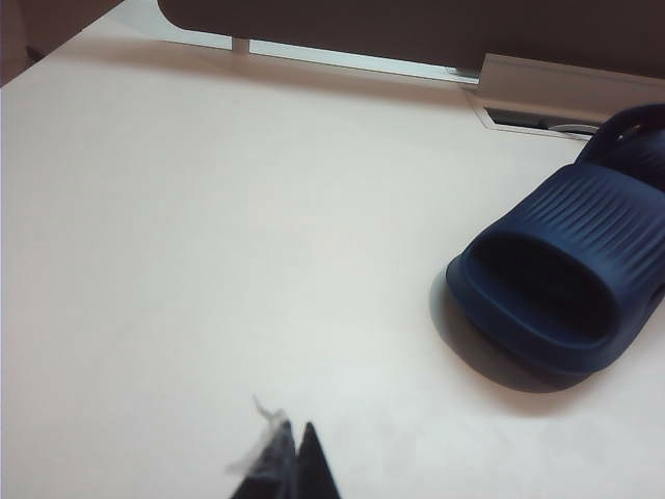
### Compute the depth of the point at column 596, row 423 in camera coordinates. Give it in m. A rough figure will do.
0.25

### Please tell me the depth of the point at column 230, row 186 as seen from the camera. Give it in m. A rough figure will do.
0.38

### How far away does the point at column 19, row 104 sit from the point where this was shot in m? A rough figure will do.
0.44

